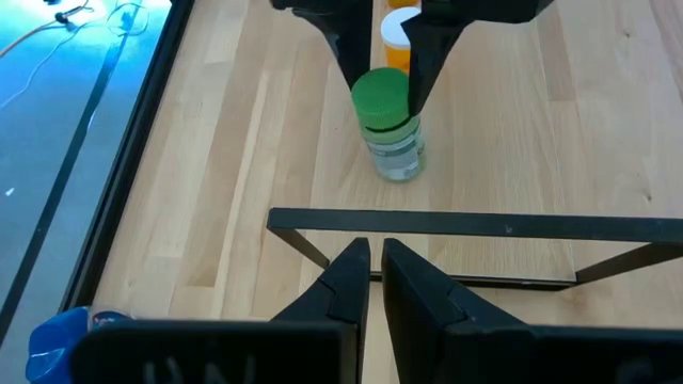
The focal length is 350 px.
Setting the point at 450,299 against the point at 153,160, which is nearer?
the point at 450,299

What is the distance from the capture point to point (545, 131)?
12.33 inches

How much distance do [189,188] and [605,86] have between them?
48.4 cm

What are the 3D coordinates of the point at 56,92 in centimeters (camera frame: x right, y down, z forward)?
(-46.6, -16.6, 55.1)

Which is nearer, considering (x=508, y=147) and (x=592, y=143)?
(x=508, y=147)

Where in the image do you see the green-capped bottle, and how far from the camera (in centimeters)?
[390, 127], 24.2 centimeters

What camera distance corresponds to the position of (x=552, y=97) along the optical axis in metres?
0.37

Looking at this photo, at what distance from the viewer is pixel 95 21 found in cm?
60.0

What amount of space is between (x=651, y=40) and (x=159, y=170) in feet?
1.95

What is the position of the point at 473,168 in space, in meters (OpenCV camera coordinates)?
(0.117, -0.025, 0.314)

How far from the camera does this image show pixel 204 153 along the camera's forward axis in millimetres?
437

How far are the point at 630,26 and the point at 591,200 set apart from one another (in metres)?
0.23

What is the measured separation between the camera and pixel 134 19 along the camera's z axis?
57.9 cm

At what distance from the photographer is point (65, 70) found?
56.6 centimetres

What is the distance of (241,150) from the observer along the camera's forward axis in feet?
1.40

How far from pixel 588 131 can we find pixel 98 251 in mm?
553

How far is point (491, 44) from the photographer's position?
362mm

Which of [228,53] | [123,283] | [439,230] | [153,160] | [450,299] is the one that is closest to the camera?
[450,299]
